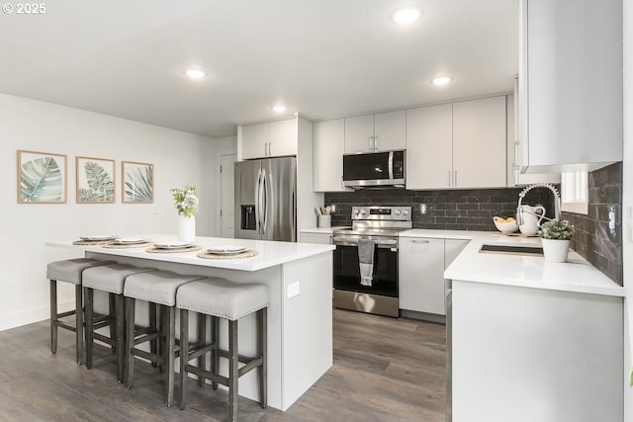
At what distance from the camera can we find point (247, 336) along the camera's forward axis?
215 centimetres

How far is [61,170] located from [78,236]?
2.37 feet

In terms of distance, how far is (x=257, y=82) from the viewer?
118 inches

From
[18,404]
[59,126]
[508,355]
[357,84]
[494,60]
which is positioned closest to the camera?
[508,355]

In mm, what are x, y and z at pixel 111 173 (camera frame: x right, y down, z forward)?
(-2412, -442, 4137)

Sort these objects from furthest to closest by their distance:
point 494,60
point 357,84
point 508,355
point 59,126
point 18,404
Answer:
1. point 59,126
2. point 357,84
3. point 494,60
4. point 18,404
5. point 508,355

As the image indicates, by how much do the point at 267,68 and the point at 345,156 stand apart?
1.69 meters

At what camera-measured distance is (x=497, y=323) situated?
4.83 ft

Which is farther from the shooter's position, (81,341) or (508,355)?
(81,341)

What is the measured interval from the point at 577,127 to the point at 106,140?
442 cm

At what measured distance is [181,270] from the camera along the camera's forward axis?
2484 millimetres

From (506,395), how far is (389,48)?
2.08 m

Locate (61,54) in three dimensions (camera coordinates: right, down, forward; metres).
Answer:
(-1.76, -1.08, 2.44)

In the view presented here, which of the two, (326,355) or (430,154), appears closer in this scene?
(326,355)

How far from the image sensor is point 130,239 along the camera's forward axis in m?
2.64

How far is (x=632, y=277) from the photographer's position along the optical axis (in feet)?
3.61

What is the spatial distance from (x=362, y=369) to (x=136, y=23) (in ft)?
8.62

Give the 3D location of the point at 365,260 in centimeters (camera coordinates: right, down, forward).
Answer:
(52, 52, 372)

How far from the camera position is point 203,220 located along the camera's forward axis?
5297 mm

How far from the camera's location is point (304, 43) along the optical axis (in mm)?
2285

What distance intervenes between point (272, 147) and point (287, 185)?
0.53m

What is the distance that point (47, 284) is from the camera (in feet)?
11.9

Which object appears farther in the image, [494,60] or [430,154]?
[430,154]
